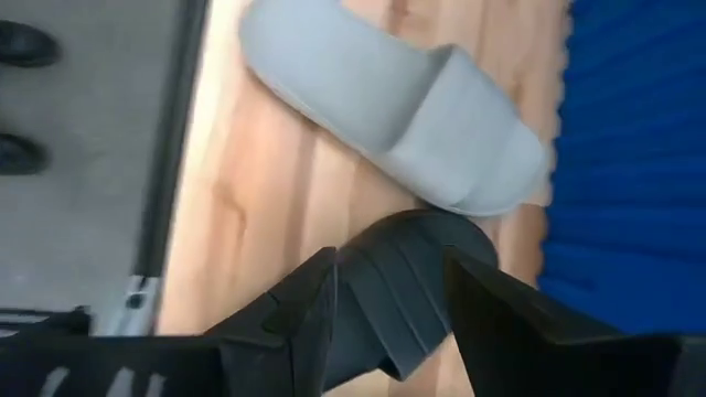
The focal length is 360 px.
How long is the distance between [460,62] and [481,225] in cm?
13.9

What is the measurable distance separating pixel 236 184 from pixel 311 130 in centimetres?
7.1

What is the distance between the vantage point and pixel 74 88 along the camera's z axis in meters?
0.962

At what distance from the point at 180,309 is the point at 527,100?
1.103ft

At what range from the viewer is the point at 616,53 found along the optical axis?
0.278 metres

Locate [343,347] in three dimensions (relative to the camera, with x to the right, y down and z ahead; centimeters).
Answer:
(-1.1, 10.1, 24.4)

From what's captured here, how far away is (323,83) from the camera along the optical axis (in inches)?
10.42

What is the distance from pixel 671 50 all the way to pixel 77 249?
1.234 metres

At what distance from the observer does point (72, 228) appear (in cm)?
95.8

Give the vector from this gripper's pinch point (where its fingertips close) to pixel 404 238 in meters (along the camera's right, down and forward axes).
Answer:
(0.021, 0.010, 0.151)

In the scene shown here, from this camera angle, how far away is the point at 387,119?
269 mm

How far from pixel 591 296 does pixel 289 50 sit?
0.947 feet

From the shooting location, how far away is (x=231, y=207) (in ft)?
0.885

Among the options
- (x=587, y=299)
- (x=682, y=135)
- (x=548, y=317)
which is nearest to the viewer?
(x=548, y=317)

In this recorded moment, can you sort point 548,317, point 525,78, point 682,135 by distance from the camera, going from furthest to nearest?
point 525,78, point 682,135, point 548,317

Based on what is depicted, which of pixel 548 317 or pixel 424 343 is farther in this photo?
pixel 424 343

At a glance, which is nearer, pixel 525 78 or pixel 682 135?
pixel 682 135

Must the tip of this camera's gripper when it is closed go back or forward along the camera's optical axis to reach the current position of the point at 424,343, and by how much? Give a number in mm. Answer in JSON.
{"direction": "forward", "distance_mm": 132}

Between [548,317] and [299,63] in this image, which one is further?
[299,63]

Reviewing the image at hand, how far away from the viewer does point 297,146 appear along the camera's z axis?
280mm

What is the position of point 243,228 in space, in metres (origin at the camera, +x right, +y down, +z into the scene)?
(-0.089, 0.023, 0.272)

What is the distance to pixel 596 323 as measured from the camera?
0.062 meters

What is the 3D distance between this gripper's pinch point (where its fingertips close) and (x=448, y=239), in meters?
0.172

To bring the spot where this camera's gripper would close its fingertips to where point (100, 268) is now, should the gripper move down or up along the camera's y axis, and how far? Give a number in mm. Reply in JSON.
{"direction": "down", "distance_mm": 172}

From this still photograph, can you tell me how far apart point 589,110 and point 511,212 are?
0.341 ft

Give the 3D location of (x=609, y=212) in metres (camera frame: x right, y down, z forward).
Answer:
(0.182, 0.010, 0.259)

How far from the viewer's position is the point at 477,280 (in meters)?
0.080
